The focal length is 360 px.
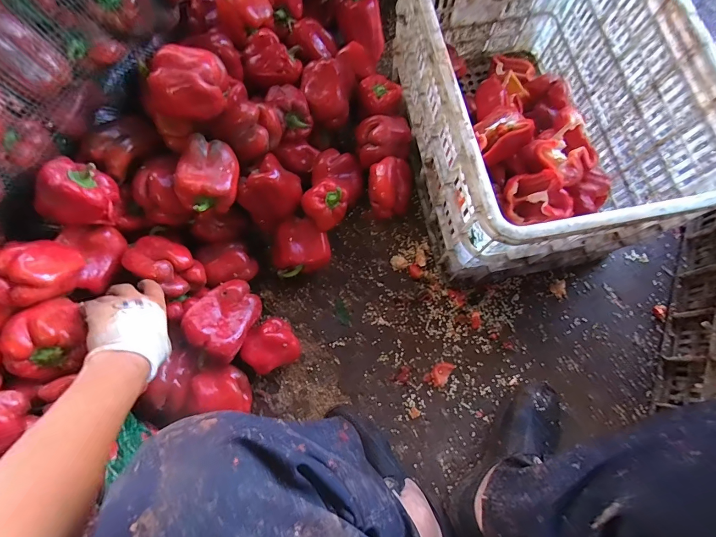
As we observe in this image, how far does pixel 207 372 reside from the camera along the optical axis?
566 millimetres

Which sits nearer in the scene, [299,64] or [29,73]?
[29,73]

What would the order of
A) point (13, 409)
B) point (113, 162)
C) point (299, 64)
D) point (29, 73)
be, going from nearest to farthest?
1. point (13, 409)
2. point (29, 73)
3. point (113, 162)
4. point (299, 64)

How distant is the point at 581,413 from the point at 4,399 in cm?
80.6

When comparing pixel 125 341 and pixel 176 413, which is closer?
pixel 125 341

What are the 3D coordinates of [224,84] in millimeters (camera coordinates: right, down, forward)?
(-201, -277, 541)

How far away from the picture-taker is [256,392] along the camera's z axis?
2.040 feet

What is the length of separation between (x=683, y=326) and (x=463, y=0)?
665 mm

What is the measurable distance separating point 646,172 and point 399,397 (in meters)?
0.529

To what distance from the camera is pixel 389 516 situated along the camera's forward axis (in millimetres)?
346

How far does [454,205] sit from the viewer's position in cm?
53.6

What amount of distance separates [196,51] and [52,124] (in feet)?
0.756

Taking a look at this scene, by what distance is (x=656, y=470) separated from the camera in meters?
0.368

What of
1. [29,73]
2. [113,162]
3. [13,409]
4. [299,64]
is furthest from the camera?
[299,64]

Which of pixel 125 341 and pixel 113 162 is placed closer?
pixel 125 341

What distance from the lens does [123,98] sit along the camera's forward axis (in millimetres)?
640

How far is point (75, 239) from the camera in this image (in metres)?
0.533

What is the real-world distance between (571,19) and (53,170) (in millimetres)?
853

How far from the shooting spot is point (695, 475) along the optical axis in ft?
1.113

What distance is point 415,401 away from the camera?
62.1 centimetres

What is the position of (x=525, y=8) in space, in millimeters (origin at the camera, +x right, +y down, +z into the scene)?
(308, -476, 658)

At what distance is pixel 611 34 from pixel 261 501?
2.494 feet

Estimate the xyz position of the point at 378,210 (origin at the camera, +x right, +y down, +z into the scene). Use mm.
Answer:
(39, -108, 669)
